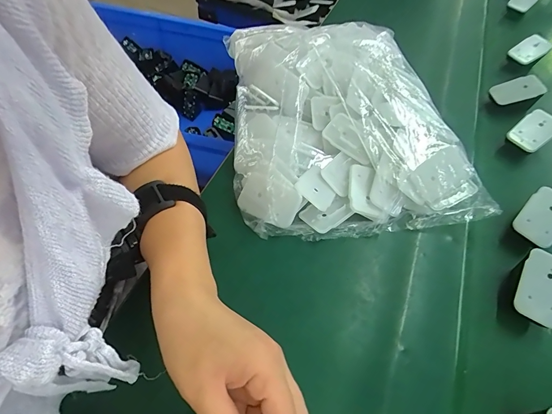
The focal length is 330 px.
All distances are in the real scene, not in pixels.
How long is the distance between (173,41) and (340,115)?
1.976ft

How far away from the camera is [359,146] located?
0.389 metres

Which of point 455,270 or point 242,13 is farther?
point 242,13

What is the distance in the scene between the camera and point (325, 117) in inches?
16.86

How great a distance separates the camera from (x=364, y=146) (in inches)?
15.06

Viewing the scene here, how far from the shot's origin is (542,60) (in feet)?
1.831

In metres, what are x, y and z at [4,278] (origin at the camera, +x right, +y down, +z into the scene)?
(-0.133, 0.035, 0.163)

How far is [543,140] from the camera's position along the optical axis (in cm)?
42.8

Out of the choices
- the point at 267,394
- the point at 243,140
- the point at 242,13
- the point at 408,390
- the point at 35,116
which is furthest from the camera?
the point at 242,13

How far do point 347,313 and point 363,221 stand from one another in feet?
0.337

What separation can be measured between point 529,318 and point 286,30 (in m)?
0.435

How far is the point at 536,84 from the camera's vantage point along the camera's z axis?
447 mm

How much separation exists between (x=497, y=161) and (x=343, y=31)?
0.277 metres

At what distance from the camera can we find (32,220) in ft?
0.533

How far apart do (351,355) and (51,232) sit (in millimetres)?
254

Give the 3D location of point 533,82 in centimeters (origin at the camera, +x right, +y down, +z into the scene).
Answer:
(34.5, -16.7, 44.6)

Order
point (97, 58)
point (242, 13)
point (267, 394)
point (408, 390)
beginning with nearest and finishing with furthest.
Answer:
point (267, 394) < point (97, 58) < point (408, 390) < point (242, 13)

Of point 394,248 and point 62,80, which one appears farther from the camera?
point 394,248

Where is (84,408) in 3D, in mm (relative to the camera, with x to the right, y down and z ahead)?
(-147, 155, 257)

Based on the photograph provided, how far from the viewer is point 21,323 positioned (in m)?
0.173

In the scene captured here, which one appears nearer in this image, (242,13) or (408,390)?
(408,390)

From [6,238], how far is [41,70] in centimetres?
8.8

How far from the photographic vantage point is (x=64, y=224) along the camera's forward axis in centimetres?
17.6
